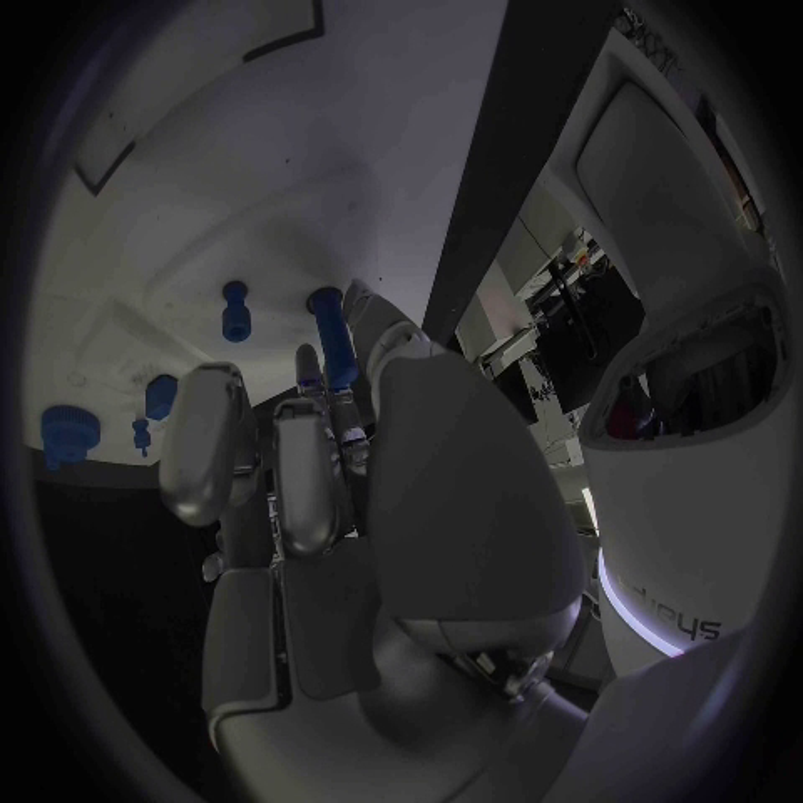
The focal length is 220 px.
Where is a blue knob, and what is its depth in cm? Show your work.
Location: (235, 317)
Edge pixels: (236, 281), (236, 342)
Size in pixels = 342 - 281 = 61 px
Physical size ≈ 2.3 cm
Depth = focal length × physical size / size in pixels = 220 × 2.3 / 61 = 8.3 cm
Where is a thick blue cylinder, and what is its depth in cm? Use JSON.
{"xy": [342, 363], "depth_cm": 11.2}
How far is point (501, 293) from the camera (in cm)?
135.5
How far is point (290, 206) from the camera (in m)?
0.070
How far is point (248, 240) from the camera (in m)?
0.071
